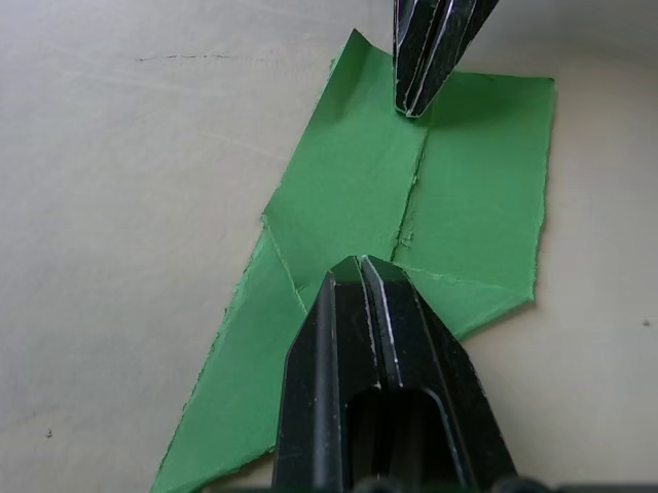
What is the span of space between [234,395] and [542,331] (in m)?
0.076

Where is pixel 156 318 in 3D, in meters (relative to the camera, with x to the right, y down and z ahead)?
(-0.044, 0.019, 0.102)

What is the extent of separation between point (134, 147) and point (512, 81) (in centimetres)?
12.8

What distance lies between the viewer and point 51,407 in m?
0.093

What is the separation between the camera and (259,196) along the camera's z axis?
0.390 feet

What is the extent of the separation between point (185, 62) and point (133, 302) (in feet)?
0.301

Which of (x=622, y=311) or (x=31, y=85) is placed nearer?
(x=622, y=311)

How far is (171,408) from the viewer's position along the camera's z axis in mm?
92

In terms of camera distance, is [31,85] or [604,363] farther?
[31,85]

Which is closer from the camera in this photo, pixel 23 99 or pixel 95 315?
pixel 95 315

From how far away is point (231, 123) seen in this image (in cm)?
13.2

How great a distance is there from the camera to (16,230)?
0.115 m

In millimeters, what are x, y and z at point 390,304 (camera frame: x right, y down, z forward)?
(11, 10, 71)

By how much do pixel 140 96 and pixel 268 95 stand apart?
0.045m

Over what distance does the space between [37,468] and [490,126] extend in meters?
0.150

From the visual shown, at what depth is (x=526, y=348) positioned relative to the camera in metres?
0.099

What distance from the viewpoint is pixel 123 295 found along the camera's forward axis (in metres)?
0.106

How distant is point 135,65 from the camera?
14.7cm

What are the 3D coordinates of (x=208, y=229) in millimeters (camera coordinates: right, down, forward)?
(-34, -4, 114)

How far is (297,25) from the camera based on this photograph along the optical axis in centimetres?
15.5

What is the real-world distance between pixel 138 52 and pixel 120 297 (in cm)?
9.7
